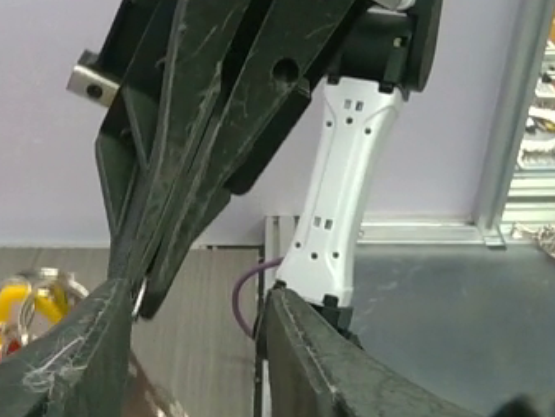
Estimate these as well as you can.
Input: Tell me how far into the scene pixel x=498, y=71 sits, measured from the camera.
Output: Estimated at 788 millimetres.
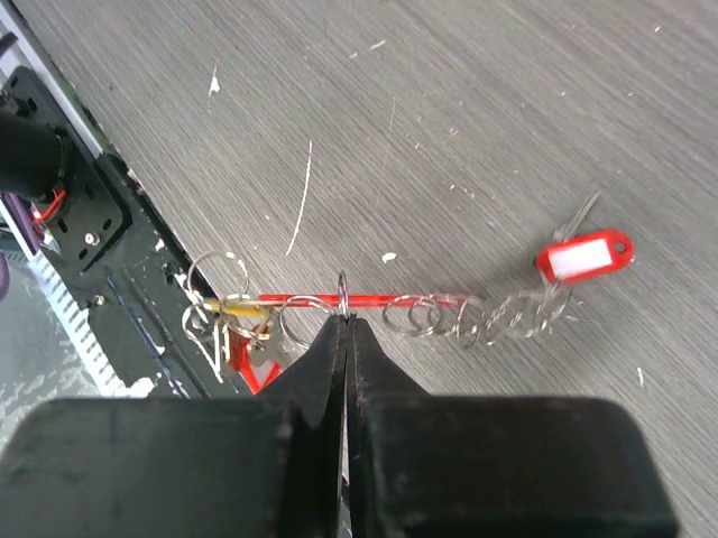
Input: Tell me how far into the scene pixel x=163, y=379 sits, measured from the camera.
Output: Estimated at 333 millimetres.
